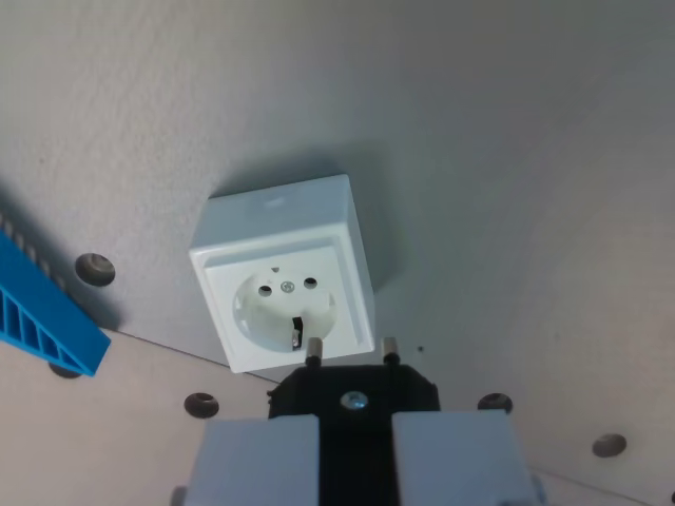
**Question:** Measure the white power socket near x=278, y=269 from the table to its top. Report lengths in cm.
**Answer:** 4.8

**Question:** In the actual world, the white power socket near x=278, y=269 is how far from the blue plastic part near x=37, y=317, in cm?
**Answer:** 11.0

